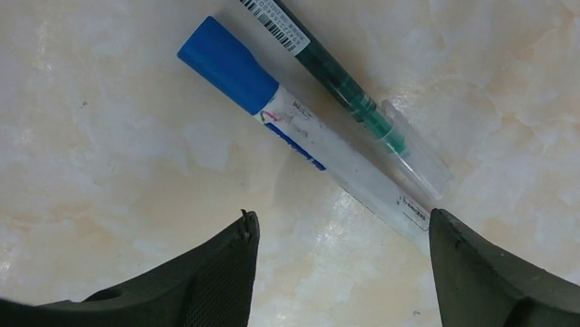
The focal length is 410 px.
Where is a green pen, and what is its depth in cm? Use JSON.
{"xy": [272, 21], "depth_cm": 12.8}
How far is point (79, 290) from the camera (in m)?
0.171
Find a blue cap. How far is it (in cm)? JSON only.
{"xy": [226, 66], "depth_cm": 12.8}
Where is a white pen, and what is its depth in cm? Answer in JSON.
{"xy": [337, 162], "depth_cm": 14.7}
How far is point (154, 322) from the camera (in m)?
0.064
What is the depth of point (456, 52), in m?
0.152
